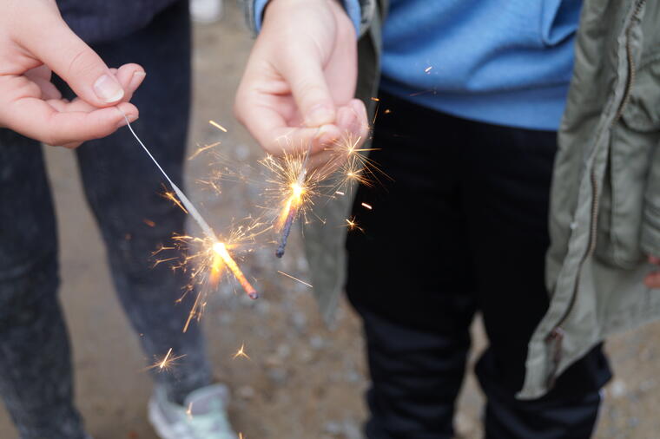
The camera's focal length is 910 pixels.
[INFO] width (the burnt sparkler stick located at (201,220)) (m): 0.005
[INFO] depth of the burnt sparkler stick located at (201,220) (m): 0.586
